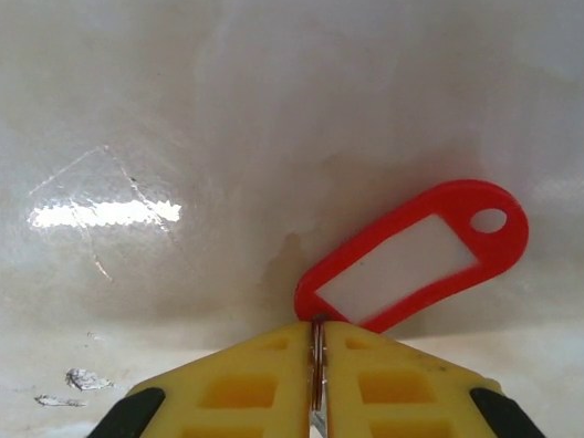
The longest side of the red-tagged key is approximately 5 cm.
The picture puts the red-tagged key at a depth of 9 cm.
